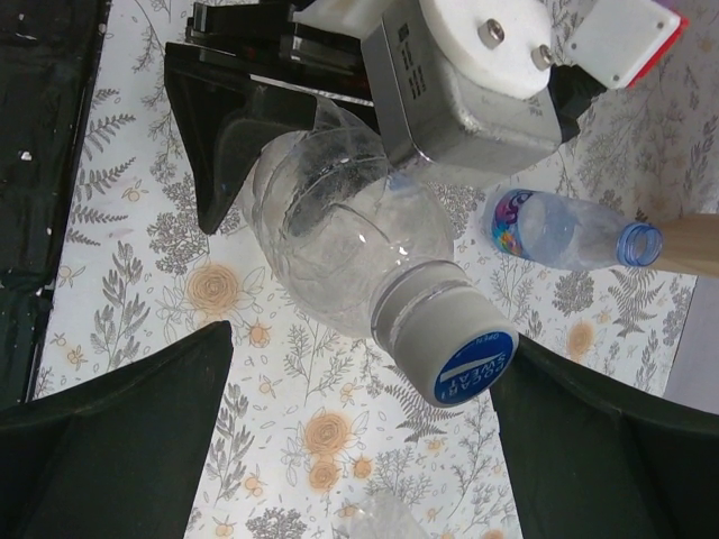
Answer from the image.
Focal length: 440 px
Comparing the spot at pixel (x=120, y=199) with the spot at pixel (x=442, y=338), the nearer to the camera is the spot at pixel (x=442, y=338).
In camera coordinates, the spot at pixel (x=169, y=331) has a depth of 34.8 cm.
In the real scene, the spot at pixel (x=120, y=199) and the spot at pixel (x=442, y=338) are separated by 30.1 cm, point to point.
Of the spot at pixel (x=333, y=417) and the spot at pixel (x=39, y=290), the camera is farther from the spot at pixel (x=333, y=417).
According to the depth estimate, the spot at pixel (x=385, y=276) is 12.2 cm from the camera.
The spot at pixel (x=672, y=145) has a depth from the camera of 52.4 cm.
